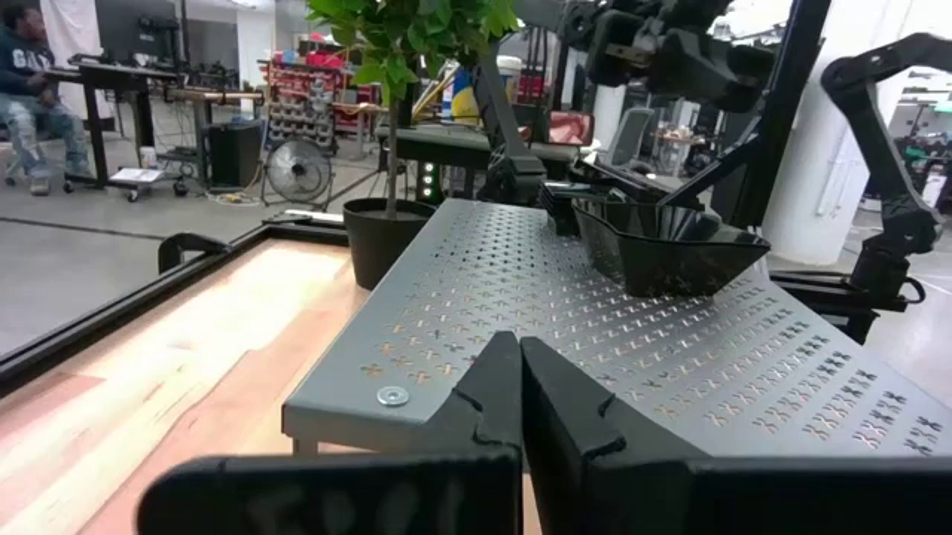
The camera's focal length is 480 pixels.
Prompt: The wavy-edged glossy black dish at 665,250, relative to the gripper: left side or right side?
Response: right

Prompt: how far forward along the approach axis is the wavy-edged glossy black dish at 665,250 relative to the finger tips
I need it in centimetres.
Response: around 14.3 centimetres

